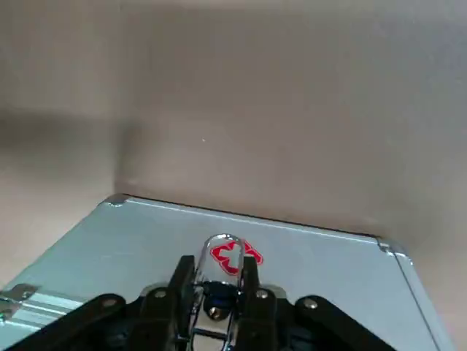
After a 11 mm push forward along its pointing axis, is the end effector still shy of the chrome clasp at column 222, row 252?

yes

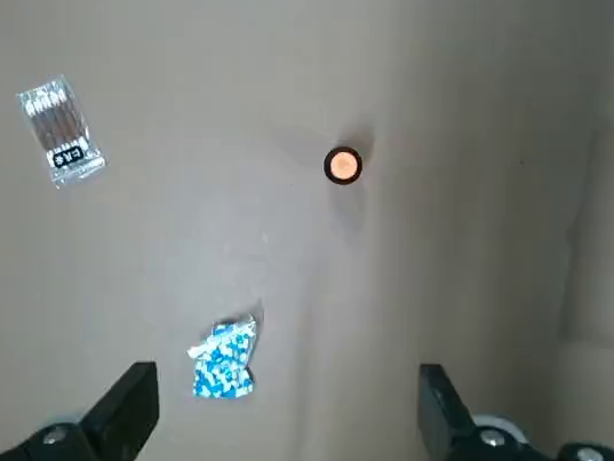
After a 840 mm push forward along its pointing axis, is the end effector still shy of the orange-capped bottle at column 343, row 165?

no

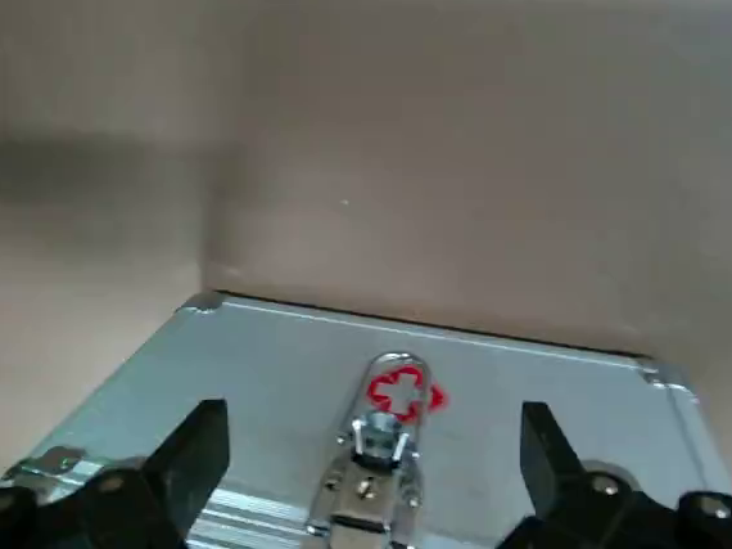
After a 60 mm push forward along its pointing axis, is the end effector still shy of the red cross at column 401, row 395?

no

